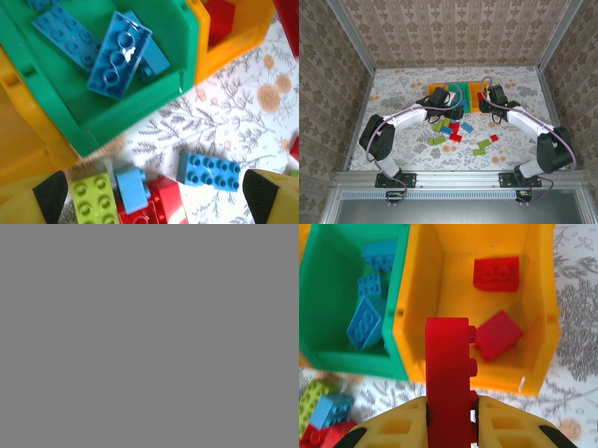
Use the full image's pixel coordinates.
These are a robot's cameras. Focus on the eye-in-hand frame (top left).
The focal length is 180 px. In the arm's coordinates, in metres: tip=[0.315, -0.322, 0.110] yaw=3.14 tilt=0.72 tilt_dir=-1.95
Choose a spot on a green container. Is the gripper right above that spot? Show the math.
Green container: pixel (116, 116)
Where the gripper would land: (131, 168)
Gap right in the picture ≈ -0.015 m
Gap up in the picture ≈ 0.041 m
Picture right, in the arm's axes = (cos(yaw), sin(yaw)) = (cos(3.14), sin(3.14)) = (-1.000, 0.002)
Picture up, in the arm's axes = (-sin(yaw), cos(yaw)) = (-0.002, -1.000)
Move = gap right · picture right + gap up · picture up = -0.015 · (-1.000, 0.002) + 0.041 · (-0.002, -1.000) = (0.015, -0.041) m
Target = tip + move = (0.315, -0.322) + (0.015, -0.041) = (0.330, -0.363) m
Length of the move = √(0.015² + (-0.041)²) = 0.044 m
Lined up (within 0.02 m)? 0.044 ≥ 0.02, so no
